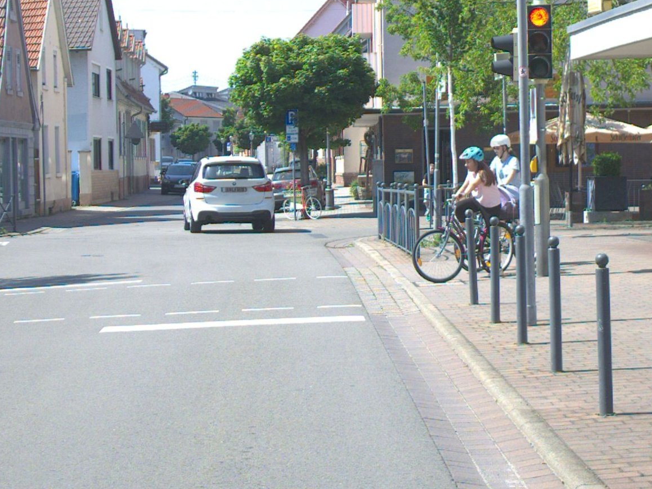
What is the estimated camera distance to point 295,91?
52073mm

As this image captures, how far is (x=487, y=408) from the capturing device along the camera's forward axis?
39.3 ft

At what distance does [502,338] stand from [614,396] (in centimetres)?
448

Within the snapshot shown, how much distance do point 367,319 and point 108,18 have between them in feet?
186

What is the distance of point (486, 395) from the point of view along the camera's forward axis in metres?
12.5

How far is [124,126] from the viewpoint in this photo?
77519 mm

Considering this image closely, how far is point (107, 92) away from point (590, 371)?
60.6m

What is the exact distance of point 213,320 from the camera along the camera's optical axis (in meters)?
18.2

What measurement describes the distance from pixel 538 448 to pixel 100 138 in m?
62.9

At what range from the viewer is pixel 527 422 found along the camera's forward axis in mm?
11098

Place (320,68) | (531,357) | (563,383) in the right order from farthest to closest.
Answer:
1. (320,68)
2. (531,357)
3. (563,383)

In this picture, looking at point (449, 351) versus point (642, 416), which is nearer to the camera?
point (642, 416)

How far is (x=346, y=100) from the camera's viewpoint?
52.2 metres

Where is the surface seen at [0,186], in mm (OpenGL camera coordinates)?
(-8627, 1538, -51132)

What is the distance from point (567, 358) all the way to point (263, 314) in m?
5.58

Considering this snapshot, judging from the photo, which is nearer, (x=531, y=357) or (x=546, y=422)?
(x=546, y=422)

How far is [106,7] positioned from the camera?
2898 inches

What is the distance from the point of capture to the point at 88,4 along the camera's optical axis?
74.1 meters

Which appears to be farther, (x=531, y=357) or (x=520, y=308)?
(x=520, y=308)

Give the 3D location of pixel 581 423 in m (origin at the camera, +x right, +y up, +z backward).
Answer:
(1.43, -1.00, -10.92)

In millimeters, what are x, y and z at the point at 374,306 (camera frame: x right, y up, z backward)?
(480, -610, -19225)

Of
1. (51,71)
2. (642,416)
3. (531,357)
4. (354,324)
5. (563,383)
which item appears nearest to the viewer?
(642,416)

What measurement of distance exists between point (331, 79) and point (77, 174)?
48.5 feet
